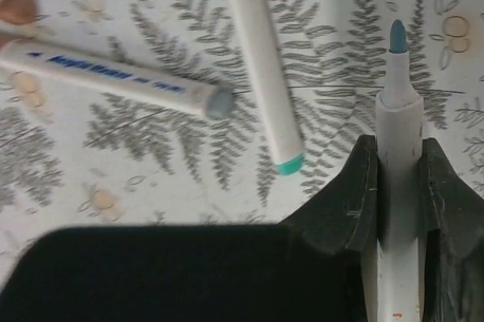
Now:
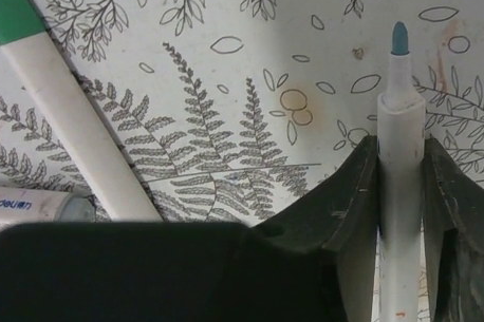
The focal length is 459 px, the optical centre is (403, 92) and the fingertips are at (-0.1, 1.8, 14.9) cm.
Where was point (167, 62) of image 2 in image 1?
out of view
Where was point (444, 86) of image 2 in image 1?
out of view
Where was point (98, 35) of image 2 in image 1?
out of view
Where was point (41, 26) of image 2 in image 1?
out of view
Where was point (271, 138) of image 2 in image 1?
[423, 61]
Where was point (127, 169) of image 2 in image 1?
[280, 70]
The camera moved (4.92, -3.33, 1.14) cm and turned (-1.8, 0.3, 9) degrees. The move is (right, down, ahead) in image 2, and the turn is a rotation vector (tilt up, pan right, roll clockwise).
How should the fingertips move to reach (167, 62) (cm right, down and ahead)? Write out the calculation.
Match in image 1: out of view, so can't triangulate
Depth by eye ≈ 14.7 cm
Right of the camera = (x - centre x) × depth / focal length = (167 - 403) × 14.7 / 459 = -7.6 cm
Down from the camera = (y - centre y) × depth / focal length = (62 - 92) × 14.7 / 459 = -1.0 cm
Offset = (right, down, depth) - fingertips = (-7.6, -1.0, 14.7) - (-0.1, 1.8, 14.9) = (-7.5, -2.8, -0.2) cm
Would the fingertips close on that exact spot? no
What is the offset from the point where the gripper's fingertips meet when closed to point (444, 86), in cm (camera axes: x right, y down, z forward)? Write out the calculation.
Match in image 1: out of view, so can't triangulate
Depth by eye ≈ 14.4 cm
Right of the camera = (x - centre x) × depth / focal length = (444 - 403) × 14.4 / 459 = 1.3 cm
Down from the camera = (y - centre y) × depth / focal length = (86 - 92) × 14.4 / 459 = -0.2 cm
Offset = (right, down, depth) - fingertips = (1.3, -0.2, 14.4) - (-0.1, 1.8, 14.9) = (1.4, -2.0, -0.5) cm
Would the fingertips close on that exact spot? maybe
